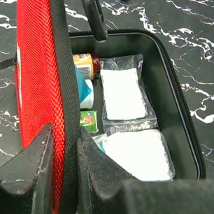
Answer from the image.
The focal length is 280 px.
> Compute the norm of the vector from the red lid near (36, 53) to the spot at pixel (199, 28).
51.0 centimeters
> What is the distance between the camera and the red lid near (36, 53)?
14.0 centimeters
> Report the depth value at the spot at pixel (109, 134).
43.3 centimeters
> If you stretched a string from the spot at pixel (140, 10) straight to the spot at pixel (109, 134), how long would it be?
27.7 centimeters
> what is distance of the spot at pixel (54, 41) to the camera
13.1 centimeters
